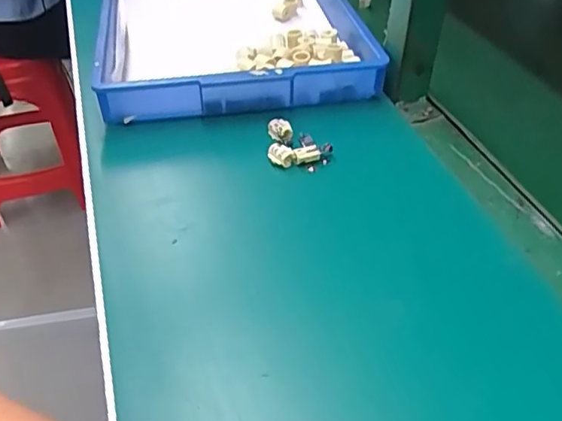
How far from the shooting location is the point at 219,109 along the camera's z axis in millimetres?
574

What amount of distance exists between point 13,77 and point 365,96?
1119 millimetres

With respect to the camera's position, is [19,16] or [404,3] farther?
[19,16]

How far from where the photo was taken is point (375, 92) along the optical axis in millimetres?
600

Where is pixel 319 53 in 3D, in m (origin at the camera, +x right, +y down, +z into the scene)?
(0.042, -0.172, 0.632)

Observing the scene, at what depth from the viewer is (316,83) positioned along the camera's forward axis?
57.3 cm

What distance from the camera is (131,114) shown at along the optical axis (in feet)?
1.814

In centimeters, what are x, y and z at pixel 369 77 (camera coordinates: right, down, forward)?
(9.0, -13.6, 58.4)

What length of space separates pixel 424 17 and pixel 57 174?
1.205m

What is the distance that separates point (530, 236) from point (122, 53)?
0.474m

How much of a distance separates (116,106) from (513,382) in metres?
0.412

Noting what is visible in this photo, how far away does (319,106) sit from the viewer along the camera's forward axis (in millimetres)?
593

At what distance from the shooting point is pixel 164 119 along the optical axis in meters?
0.567

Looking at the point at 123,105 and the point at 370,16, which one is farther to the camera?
the point at 370,16

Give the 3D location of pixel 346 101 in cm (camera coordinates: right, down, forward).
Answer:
(6.8, -11.3, 59.8)

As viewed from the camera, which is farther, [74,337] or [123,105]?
[74,337]

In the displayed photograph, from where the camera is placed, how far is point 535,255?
1.438ft

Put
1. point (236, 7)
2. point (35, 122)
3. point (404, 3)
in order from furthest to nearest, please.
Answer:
point (35, 122) → point (236, 7) → point (404, 3)

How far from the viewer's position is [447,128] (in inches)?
22.23

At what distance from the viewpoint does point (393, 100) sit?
23.46 inches

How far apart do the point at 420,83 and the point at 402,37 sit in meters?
0.053

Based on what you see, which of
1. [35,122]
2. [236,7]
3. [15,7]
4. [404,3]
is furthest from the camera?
[35,122]
